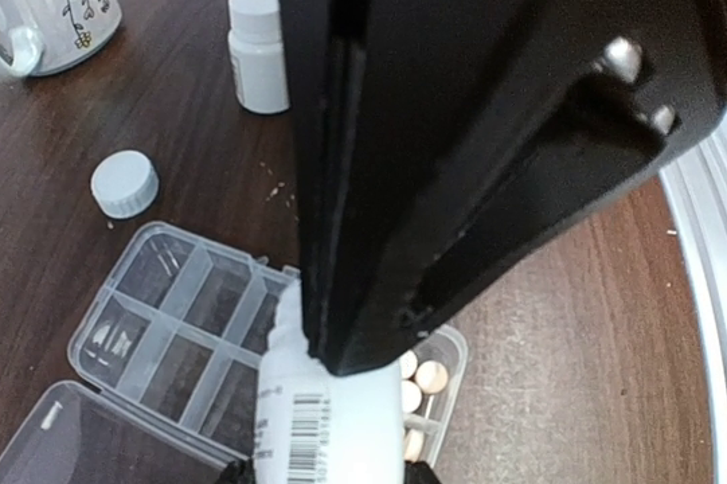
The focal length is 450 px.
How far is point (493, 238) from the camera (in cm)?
6.6
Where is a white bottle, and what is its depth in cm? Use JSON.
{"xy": [329, 432], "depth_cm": 7.8}
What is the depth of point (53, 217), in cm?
18.9
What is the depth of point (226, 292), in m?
0.164
